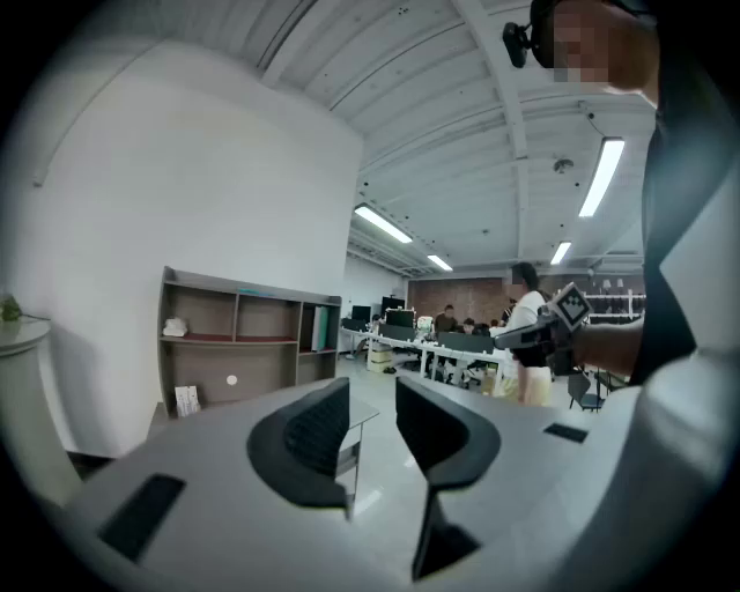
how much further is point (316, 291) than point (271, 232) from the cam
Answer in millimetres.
Around 220 mm, I think.
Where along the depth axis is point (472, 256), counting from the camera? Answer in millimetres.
The depth is 4149 mm.
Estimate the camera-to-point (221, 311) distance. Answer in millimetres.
It's roughly 664 mm from the lens.
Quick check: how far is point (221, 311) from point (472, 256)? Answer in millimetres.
~4952 mm
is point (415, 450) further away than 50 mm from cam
yes
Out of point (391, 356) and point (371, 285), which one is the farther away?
Point (371, 285) is the more distant one.
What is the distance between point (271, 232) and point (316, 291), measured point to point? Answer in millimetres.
Around 430 mm, point to point.
